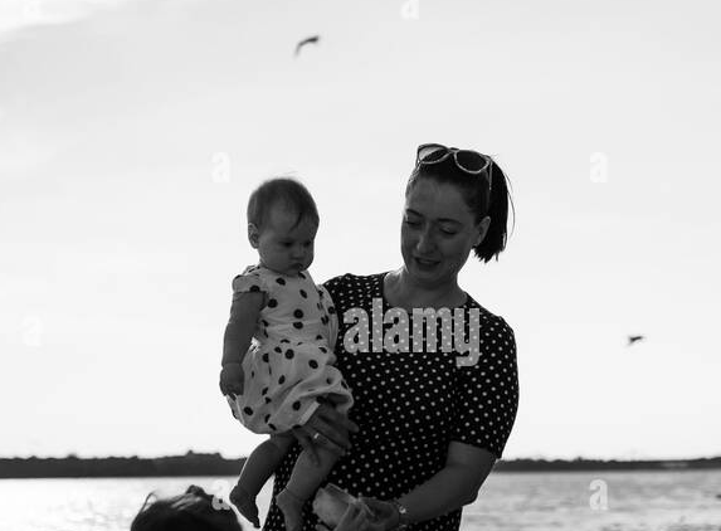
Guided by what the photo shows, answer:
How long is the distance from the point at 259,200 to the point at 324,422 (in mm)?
827

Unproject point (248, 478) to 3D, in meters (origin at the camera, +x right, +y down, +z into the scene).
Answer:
(-0.37, 0.69, 4.11)

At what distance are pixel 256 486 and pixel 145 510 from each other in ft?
2.73

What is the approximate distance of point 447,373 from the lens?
159 inches

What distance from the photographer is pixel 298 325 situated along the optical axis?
13.5ft

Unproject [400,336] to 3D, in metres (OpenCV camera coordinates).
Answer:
(0.13, 0.23, 4.14)

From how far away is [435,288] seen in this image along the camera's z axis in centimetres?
409

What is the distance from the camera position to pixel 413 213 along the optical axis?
4009mm

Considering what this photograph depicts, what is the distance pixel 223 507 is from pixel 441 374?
0.94m

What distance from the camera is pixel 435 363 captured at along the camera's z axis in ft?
13.3

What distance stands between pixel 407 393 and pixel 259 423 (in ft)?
1.57

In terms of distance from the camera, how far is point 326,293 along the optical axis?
169 inches

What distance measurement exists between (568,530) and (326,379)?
5389cm

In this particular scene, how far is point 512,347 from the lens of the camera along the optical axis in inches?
161

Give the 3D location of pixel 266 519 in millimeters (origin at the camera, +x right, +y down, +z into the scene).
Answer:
(-317, 849, 4211)

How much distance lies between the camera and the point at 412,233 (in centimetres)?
403

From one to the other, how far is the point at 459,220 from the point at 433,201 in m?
0.10

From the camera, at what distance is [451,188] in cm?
397
